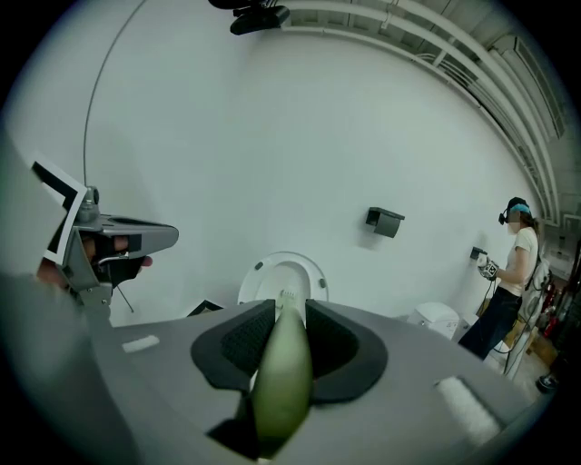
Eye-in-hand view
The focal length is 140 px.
What distance separates the spot at (x=390, y=285) from the camera?

Around 765 millimetres.

What distance separates the spot at (x=186, y=228) from the camera?

Around 728 millimetres.

What distance separates the spot at (x=325, y=190) from the camera?

Around 737 millimetres.

What distance separates the spot at (x=355, y=222) from the camera?

Around 740 millimetres.

What distance separates the spot at (x=205, y=153) from the camera?

Around 707 millimetres.

What distance separates the spot at (x=276, y=199) from the camera?

Around 785 millimetres.

How far away does the spot at (x=275, y=200) sit from the point where this was shot?

Around 787 millimetres.

Find the real distance, not the image one, between the spot at (x=276, y=199) and the spot at (x=205, y=153).

Around 543 millimetres.

